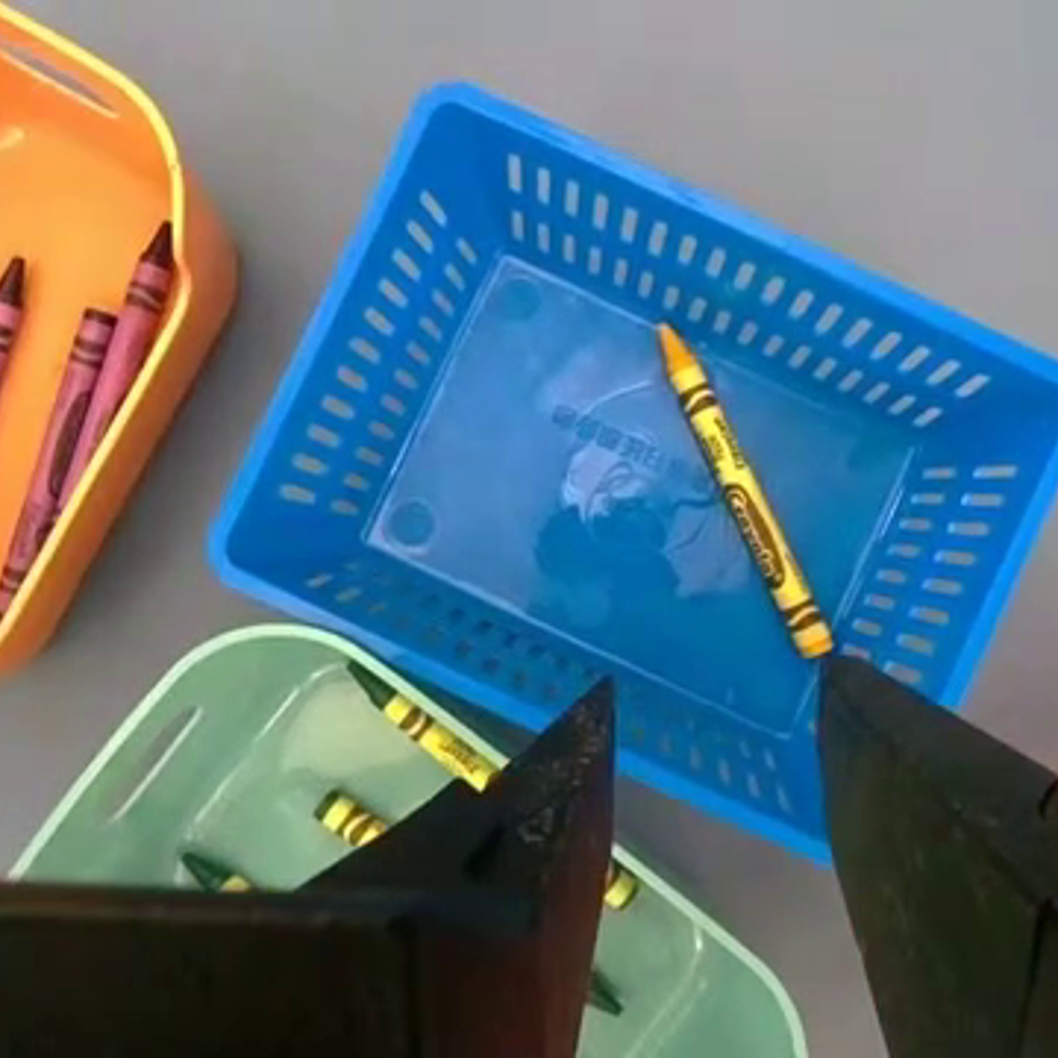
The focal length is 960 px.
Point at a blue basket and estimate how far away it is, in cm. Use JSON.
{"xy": [947, 442], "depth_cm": 23.3}
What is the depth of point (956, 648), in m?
0.195
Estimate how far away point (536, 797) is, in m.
0.070
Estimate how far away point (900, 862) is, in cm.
8.1
